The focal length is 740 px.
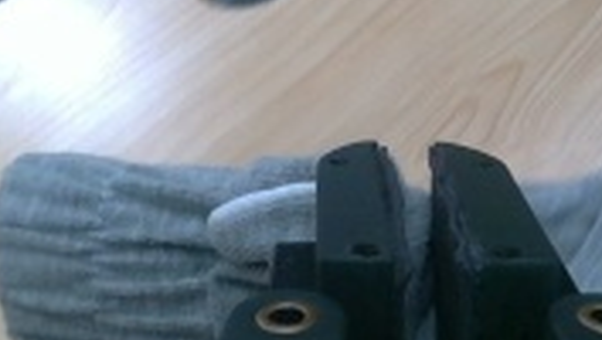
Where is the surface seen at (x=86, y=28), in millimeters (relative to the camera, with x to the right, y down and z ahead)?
(-95, -63, 344)

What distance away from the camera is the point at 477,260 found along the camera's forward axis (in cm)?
8.6

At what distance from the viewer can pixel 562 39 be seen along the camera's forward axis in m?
0.289

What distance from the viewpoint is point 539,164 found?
0.253 metres

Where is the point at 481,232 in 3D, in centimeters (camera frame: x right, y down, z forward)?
(2.3, 0.8, 9.1)

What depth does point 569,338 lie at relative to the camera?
72 mm

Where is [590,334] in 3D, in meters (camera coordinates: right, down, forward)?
(0.029, 0.017, 0.072)

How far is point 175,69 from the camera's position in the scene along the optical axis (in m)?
0.317

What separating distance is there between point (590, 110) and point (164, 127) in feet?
0.532

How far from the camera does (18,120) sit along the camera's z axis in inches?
12.35

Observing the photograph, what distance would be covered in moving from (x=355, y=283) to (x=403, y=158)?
0.601 ft

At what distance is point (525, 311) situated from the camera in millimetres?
85

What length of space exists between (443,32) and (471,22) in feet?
0.041

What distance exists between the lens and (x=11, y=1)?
36.7 cm

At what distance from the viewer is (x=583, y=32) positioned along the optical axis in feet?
0.949
